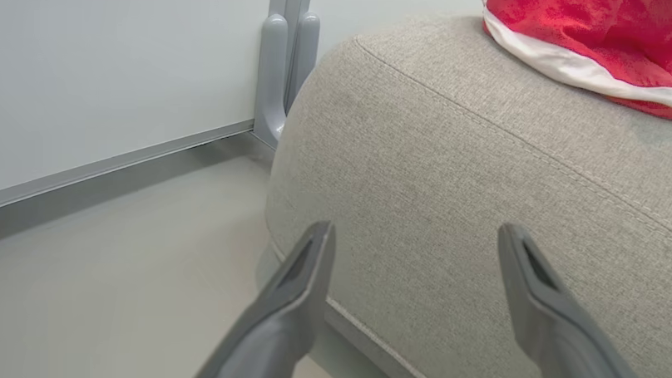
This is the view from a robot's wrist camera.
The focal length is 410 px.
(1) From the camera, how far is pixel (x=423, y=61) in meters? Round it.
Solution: 0.29
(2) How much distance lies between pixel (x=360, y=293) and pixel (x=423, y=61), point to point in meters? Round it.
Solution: 0.19
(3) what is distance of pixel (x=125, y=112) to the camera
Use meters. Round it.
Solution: 0.50
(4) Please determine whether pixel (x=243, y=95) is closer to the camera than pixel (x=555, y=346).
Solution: No.
